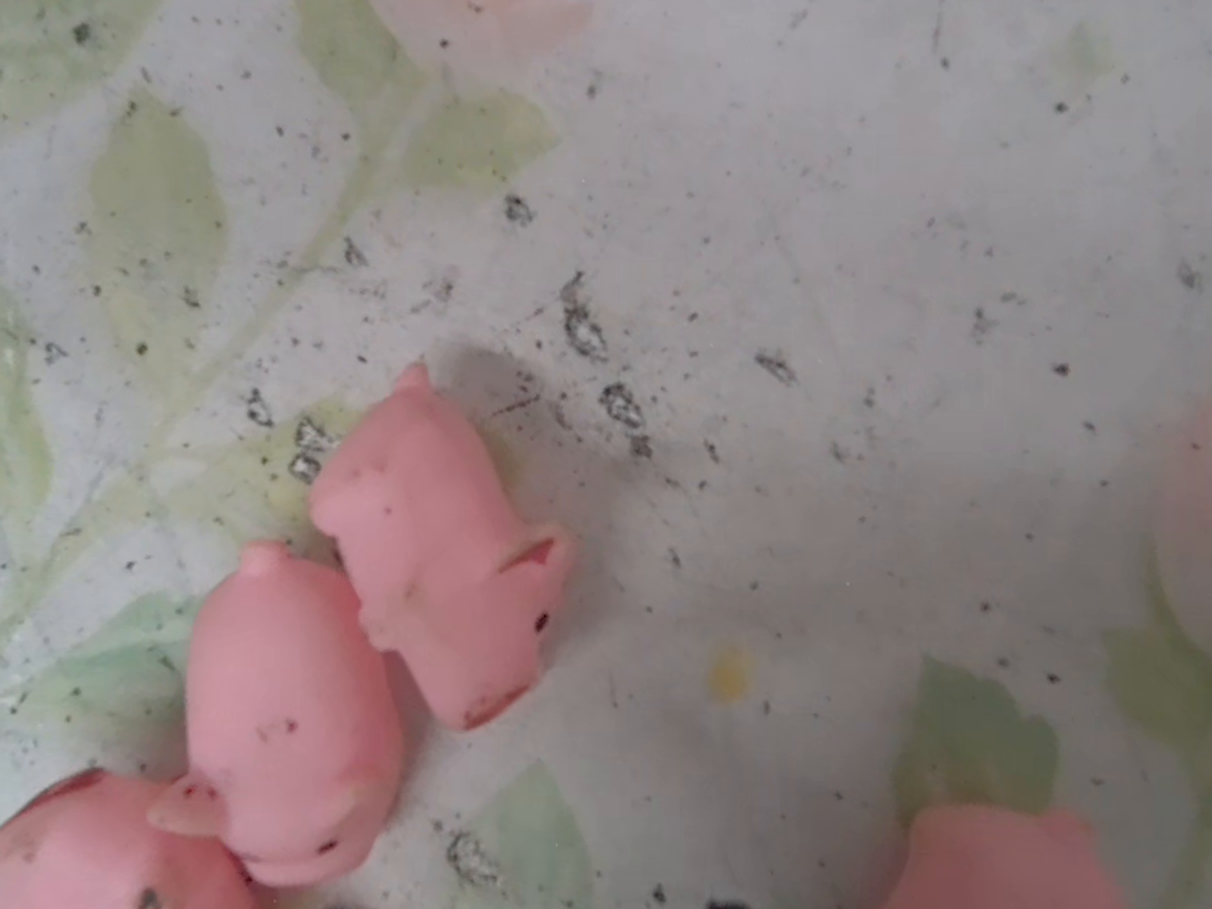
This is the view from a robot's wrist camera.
Edge to edge, the pink pig near (463,571) spans 2.6 cm.
The distance between the lens and the pink pig near (463,571) is 12.4 cm.
Lengthwise, the pink pig near (463,571) comes in at around 4.2 cm.
